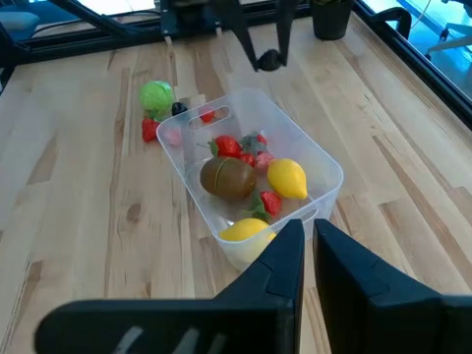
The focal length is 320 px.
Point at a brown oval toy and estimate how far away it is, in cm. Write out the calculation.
Position in the image: (227, 175)
Edge pixels: (203, 166), (253, 189)
Span in the image = sqrt((253 - 203)^2 + (189 - 166)^2) = 55 px
True span ≈ 6.4 cm
Distance = focal length * true span / span in the image = 320 * 6.4 / 55 = 37.2 cm
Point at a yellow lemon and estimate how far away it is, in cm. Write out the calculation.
Position in the image: (286, 173)
Edge pixels: (267, 178), (306, 178)
Span in the image = 306 - 267 = 39 px
True span ≈ 4.1 cm
Distance = focal length * true span / span in the image = 320 * 4.1 / 39 = 33.6 cm
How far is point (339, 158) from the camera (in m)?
0.438
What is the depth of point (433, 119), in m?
0.481
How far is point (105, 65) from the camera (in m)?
0.625
